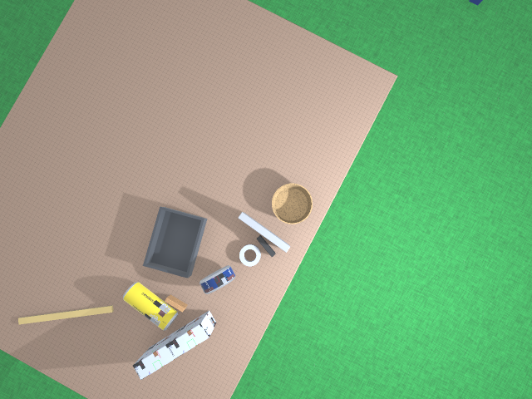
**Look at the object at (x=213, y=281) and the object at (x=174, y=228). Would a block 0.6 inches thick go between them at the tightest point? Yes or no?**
Yes

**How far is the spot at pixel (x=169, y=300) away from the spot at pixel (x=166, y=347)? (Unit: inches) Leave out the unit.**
4.5

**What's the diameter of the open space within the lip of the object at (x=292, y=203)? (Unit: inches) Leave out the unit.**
3.8

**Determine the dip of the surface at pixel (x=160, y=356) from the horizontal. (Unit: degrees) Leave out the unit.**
0

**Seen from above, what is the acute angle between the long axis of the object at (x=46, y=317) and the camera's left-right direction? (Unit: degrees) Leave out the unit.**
7

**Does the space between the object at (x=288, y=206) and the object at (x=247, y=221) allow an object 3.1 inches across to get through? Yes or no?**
No

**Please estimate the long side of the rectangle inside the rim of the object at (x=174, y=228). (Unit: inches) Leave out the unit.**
5.5

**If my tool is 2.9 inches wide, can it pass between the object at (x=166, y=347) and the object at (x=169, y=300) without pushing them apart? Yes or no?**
No

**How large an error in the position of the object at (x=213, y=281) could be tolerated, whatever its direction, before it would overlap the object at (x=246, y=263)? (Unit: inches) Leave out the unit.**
1.1

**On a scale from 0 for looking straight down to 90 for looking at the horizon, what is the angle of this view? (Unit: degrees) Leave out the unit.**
3

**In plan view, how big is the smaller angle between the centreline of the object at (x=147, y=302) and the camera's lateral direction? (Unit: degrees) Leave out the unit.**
36

